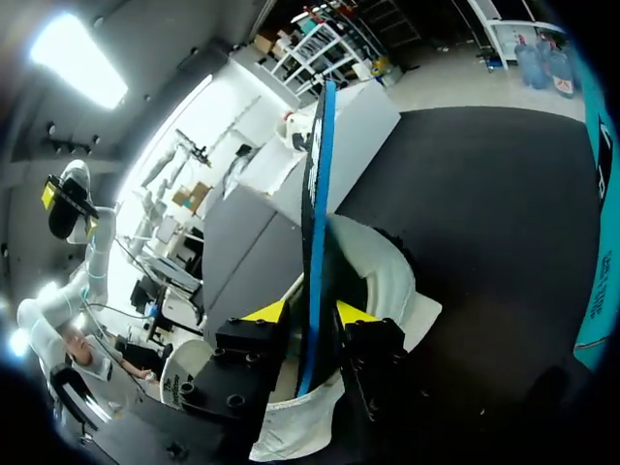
What is the direct line distance between the point at (x=457, y=368) and the point at (x=225, y=76)?
A: 10.01 metres
B: 5.32 metres
=> B: 5.32 metres
Camera distance of the point at (x=225, y=76)?
A: 6.65 metres
B: 3.42 metres
=> B: 3.42 metres
Can you see whether the point at (x=457, y=368) or the point at (x=472, y=179) is farther from the camera?
A: the point at (x=457, y=368)
B: the point at (x=472, y=179)
=> B: the point at (x=472, y=179)
the point at (x=349, y=281) vs the point at (x=274, y=86), which is further away
A: the point at (x=274, y=86)
B: the point at (x=349, y=281)
=> A: the point at (x=274, y=86)
how far away is the point at (x=192, y=144) from the camera in this shot
A: 1.97 metres
B: 1.25 metres
=> B: 1.25 metres
Need depth of the point at (x=327, y=53) from the camera.
A: 1.84 metres
B: 1.16 metres
C: 2.90 metres
=> C: 2.90 metres
I need the actual distance from the point at (x=192, y=144) to the point at (x=327, y=53), not the on-screen one.
A: 3.43 metres
B: 1.97 metres
C: 1.13 metres
D: 0.65 metres
=> A: 3.43 metres
